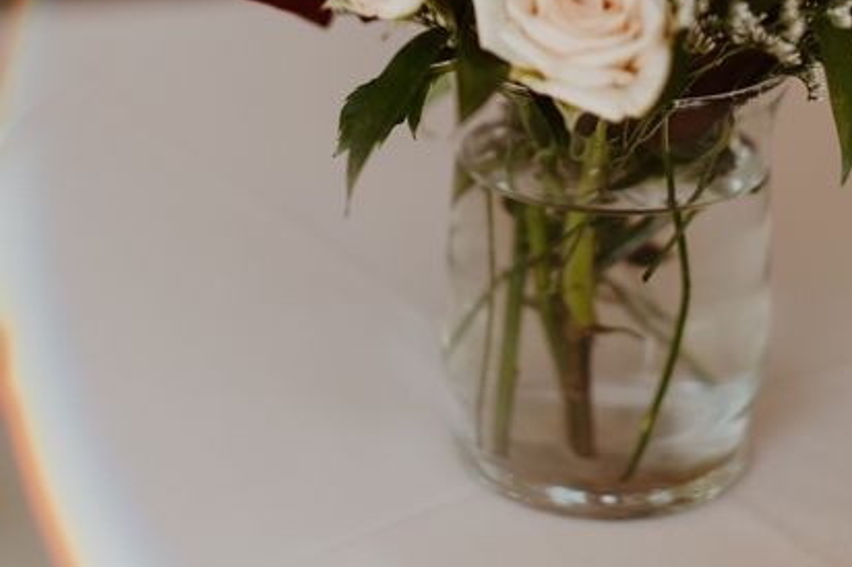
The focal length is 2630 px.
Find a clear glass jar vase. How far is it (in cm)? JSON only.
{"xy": [611, 301], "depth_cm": 71.0}
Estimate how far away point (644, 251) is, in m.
0.708
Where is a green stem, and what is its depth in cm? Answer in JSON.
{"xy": [677, 319], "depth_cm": 70.1}
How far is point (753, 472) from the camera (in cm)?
73.8
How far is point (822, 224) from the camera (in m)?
0.883
